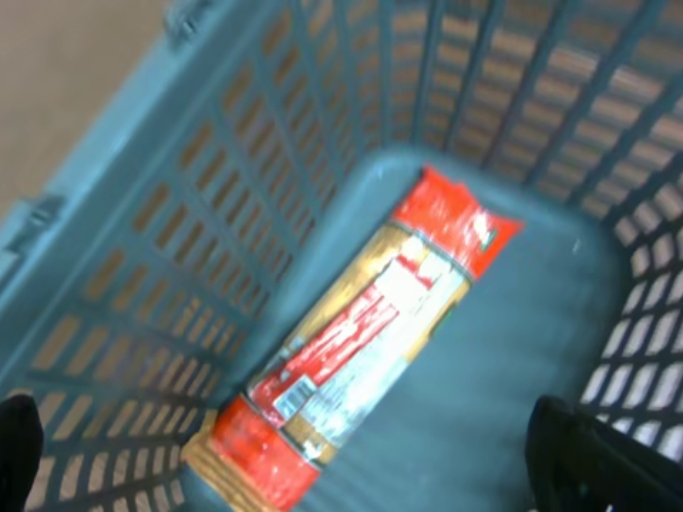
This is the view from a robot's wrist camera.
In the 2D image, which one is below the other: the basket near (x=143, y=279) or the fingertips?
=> the fingertips
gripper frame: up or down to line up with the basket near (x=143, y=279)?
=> down
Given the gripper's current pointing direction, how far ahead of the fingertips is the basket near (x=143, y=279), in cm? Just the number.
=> 13.3
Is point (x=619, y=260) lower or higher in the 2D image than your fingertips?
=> higher
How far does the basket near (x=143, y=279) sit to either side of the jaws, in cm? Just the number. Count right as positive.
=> -6.7
